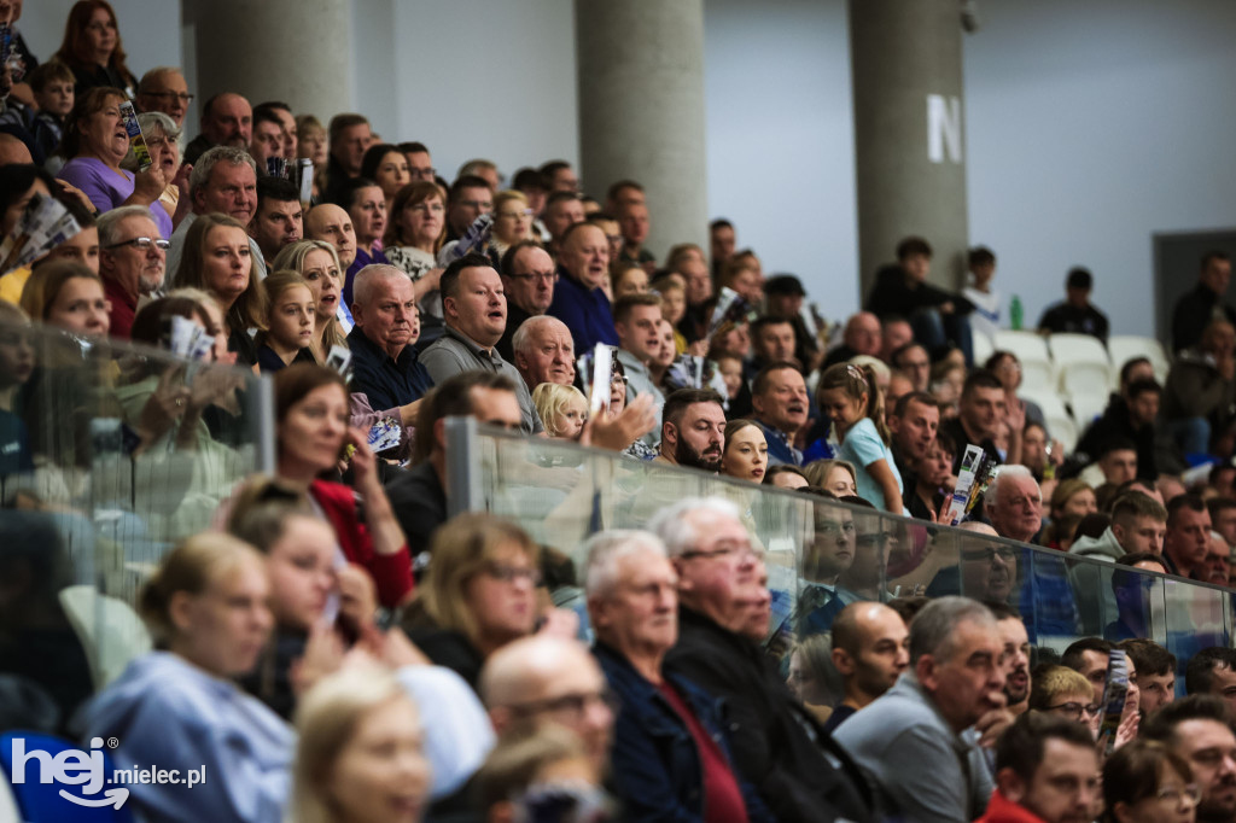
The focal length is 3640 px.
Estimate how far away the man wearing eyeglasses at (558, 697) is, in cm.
620.7
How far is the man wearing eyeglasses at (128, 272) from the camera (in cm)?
1024.2
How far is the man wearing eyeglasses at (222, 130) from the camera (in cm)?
1494.5
